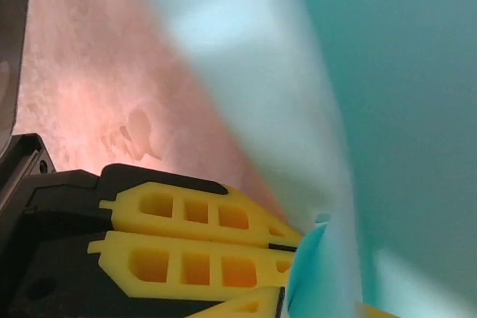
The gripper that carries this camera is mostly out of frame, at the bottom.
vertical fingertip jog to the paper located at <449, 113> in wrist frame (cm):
4.4 up
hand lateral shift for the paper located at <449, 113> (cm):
3.4 right
